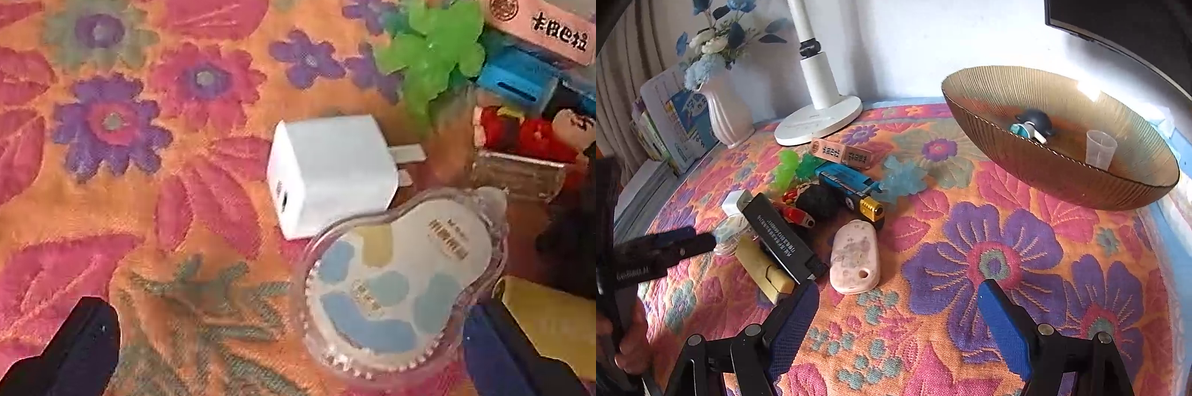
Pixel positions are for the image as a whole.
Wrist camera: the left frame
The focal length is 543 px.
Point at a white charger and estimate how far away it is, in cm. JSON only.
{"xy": [329, 186], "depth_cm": 13.9}
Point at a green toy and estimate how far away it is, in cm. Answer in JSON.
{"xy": [431, 49], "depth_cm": 18.6}
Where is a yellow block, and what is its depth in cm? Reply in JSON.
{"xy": [594, 335], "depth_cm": 13.5}
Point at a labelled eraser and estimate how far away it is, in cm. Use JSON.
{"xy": [537, 23], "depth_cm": 19.8}
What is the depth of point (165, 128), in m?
0.17
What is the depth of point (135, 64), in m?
0.19
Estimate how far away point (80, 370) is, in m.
0.09
